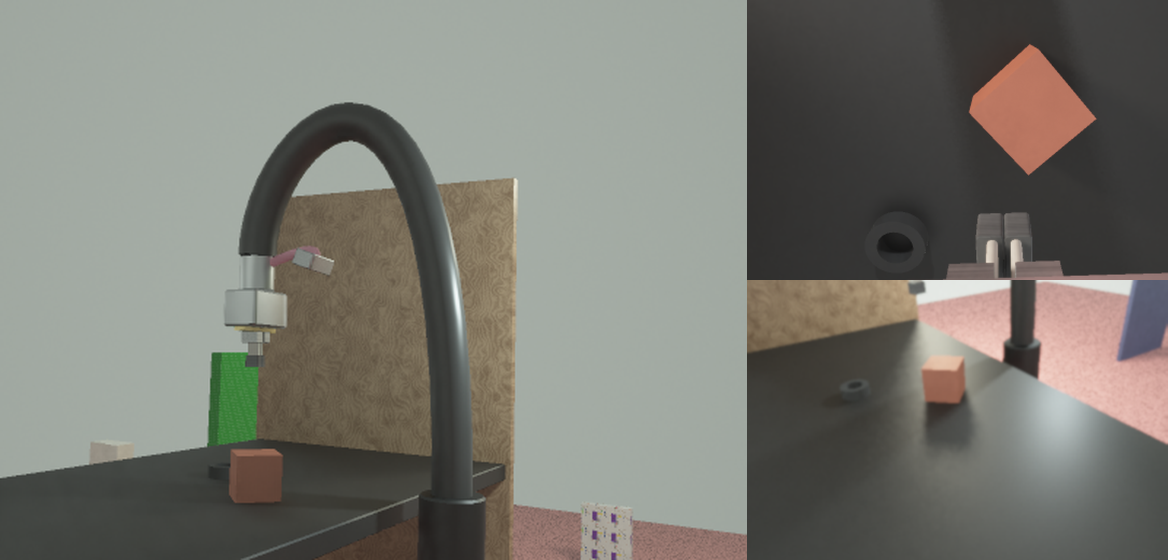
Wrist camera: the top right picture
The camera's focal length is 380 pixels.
[request] Approach-axis distance from fingertips to the cube, please.
[reply] about 119 millimeters
[request] The cube — left of the gripper or not? (Y/N)
[reply] N
